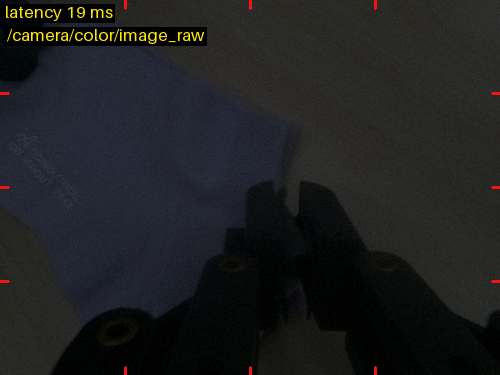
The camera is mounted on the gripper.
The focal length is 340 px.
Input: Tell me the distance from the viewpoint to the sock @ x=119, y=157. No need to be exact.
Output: 5in
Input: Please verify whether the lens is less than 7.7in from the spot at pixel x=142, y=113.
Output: yep
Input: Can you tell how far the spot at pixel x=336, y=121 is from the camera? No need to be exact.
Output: 5in
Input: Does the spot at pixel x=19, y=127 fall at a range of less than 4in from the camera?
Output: nope
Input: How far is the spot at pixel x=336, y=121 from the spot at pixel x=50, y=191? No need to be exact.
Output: 5in
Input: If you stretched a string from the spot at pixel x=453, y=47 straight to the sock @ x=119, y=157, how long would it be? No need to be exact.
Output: 5in
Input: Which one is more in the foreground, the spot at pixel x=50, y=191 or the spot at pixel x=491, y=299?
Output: the spot at pixel x=491, y=299
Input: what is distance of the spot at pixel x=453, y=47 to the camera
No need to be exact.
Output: 5in
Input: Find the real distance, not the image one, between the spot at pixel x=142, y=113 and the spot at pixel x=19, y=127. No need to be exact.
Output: 2in
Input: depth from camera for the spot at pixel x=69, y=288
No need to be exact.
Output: 5in
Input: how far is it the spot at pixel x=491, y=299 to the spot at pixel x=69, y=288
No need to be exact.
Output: 5in
